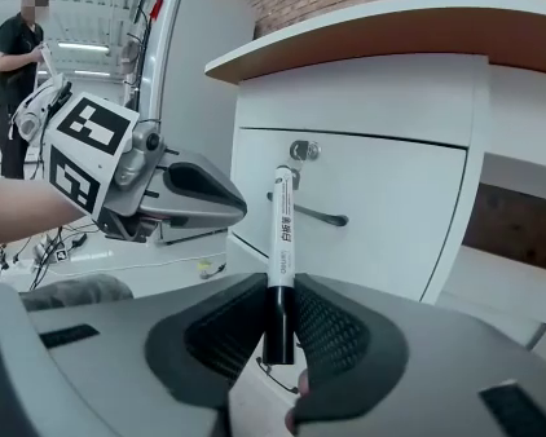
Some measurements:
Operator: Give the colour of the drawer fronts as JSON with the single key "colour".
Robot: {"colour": "white"}
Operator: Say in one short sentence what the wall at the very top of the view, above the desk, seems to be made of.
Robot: It seems to be made of brick.
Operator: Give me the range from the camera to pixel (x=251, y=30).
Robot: 88.8 centimeters
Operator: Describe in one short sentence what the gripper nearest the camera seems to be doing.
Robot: It is holding a marker pen upright between its jaws.
